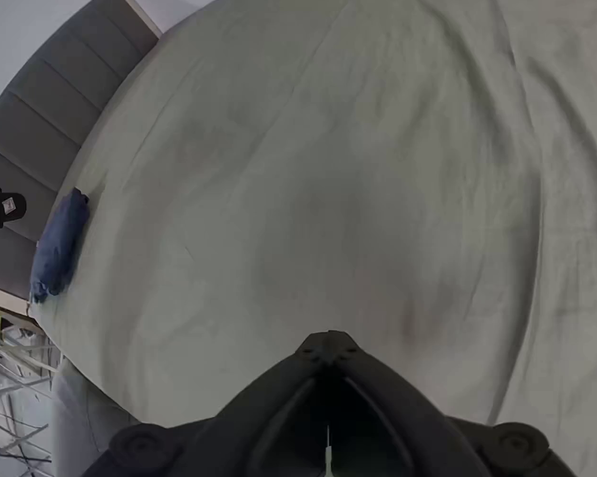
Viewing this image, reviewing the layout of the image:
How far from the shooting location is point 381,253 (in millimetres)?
154

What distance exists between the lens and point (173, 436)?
0.050 meters

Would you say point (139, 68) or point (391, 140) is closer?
point (391, 140)

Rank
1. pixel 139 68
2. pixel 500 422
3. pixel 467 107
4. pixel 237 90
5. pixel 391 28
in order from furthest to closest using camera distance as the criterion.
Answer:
pixel 139 68 > pixel 237 90 > pixel 391 28 > pixel 467 107 > pixel 500 422

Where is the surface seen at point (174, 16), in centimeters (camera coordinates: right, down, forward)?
(-56.0, -92.5, 81.5)

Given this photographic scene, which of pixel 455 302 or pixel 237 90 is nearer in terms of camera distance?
pixel 455 302

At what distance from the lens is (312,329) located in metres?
0.156

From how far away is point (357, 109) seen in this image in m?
0.203

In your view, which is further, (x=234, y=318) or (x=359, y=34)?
(x=359, y=34)

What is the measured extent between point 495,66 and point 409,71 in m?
0.081

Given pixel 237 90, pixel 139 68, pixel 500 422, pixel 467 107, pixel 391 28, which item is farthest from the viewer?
pixel 139 68

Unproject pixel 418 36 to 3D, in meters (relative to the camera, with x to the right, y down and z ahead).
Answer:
(0.120, -0.210, 0.209)

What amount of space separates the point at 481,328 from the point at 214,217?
8.30 inches

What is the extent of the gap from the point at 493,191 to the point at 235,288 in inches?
7.26

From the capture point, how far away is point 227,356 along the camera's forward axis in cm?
17.5

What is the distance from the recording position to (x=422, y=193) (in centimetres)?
15.5

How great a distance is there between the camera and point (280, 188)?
20.6 centimetres

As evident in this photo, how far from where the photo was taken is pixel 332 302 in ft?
0.514

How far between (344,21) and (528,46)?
0.226 metres

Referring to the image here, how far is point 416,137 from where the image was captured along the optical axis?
17.0 centimetres

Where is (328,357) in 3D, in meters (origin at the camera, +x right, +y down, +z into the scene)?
(0.009, 0.039, 0.082)

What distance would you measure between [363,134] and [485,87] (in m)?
0.112

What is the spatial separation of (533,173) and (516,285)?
75 millimetres
